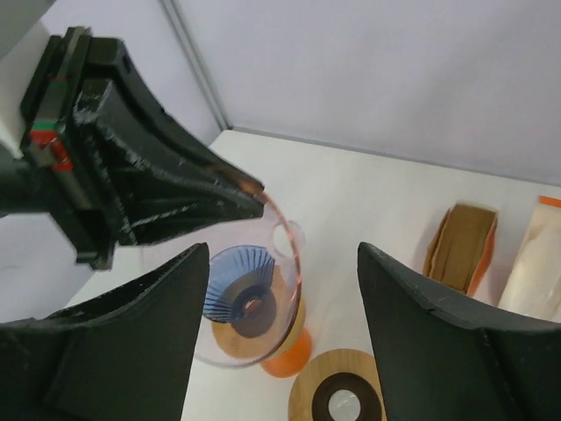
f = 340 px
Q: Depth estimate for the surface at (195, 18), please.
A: 767 millimeters.
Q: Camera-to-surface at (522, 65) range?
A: It's 499 millimeters away.
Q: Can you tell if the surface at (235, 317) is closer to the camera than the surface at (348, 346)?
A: yes
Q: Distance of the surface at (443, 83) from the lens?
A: It's roughly 583 millimeters from the lens.
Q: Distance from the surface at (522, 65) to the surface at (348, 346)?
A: I'd say 491 millimeters.
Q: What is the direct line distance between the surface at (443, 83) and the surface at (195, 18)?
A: Approximately 552 millimeters.
